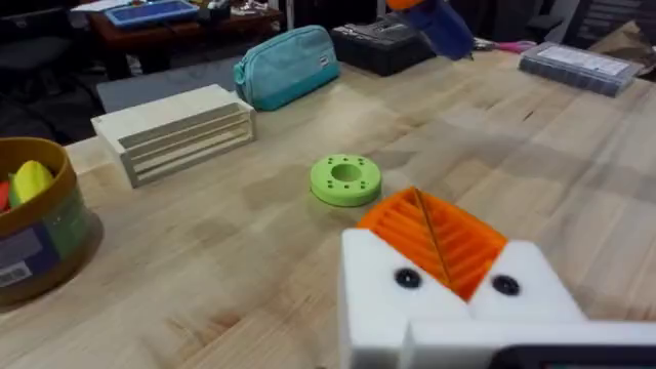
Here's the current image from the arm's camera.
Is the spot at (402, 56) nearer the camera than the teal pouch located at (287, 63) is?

no

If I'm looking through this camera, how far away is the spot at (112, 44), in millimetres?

The spot at (112, 44) sits about 1269 mm away.

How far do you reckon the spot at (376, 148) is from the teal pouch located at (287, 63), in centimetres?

Best guess: 23.1 cm.

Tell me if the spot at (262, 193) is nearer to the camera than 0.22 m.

no

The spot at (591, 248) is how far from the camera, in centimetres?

It's 39.5 cm away.

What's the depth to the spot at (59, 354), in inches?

Roughly 11.6 in from the viewpoint.

